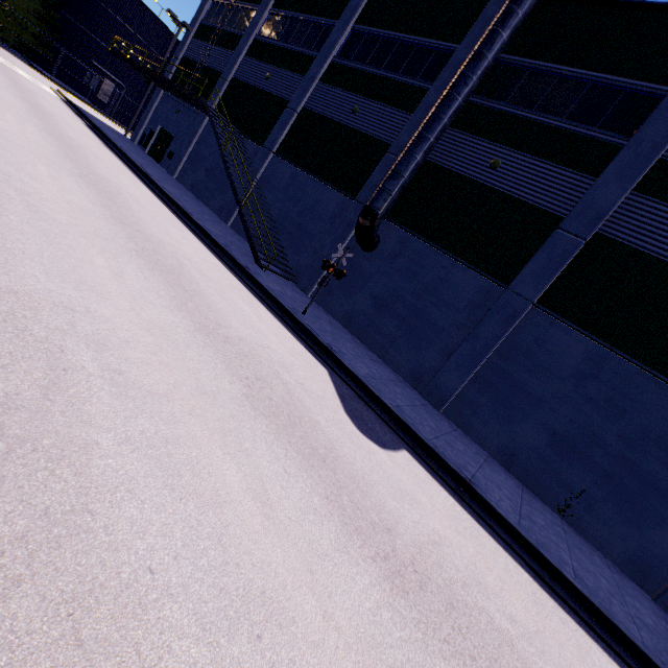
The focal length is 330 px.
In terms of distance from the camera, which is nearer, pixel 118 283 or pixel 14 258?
pixel 14 258

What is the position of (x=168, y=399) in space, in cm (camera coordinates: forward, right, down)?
(414, -205, 81)

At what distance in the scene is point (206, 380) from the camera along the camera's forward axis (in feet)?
16.4

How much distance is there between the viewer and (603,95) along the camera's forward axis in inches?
454

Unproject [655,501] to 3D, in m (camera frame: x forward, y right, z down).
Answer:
(9.18, 8.85, 4.60)

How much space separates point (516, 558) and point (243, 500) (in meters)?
5.92

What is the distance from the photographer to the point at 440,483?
7.30 meters

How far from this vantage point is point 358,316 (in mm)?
14773

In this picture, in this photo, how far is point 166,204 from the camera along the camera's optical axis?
15164mm

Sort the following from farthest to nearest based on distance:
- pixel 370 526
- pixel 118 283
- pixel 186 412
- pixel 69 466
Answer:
pixel 118 283 → pixel 370 526 → pixel 186 412 → pixel 69 466

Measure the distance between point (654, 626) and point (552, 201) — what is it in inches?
466

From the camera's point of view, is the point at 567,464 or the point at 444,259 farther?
the point at 444,259

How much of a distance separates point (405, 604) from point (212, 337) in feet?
16.6

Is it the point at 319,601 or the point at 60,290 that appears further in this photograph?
the point at 60,290

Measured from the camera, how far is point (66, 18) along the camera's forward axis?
1373 inches

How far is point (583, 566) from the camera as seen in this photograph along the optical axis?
770 centimetres

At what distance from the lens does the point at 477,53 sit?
40.5 ft

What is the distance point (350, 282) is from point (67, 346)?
12.3 metres

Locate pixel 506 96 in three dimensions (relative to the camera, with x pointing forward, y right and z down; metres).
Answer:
(13.22, 6.84, -9.40)

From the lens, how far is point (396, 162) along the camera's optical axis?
13.4m

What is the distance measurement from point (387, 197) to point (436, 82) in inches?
235

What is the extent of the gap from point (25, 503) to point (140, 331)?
307 centimetres

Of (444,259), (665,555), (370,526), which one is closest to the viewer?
(370,526)
